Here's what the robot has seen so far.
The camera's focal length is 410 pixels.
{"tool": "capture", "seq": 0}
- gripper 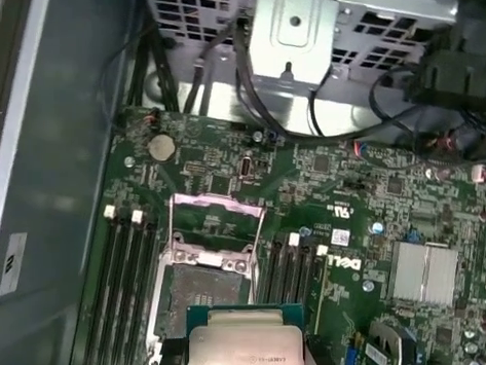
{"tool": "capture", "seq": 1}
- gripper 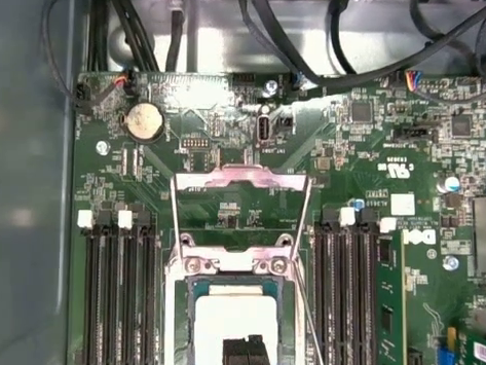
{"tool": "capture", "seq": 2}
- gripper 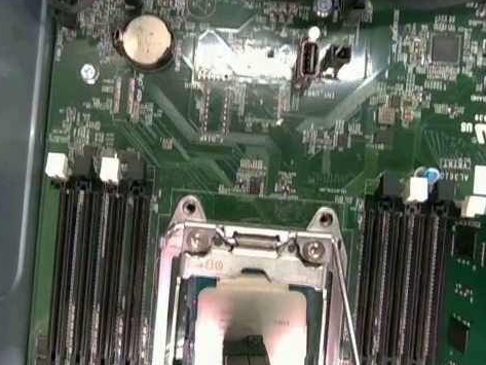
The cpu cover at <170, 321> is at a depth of 0.163 m.
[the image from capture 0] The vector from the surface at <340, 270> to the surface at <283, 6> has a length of 0.189 m.
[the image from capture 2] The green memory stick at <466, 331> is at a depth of 0.147 m.
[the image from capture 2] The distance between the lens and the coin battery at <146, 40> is 0.163 m.
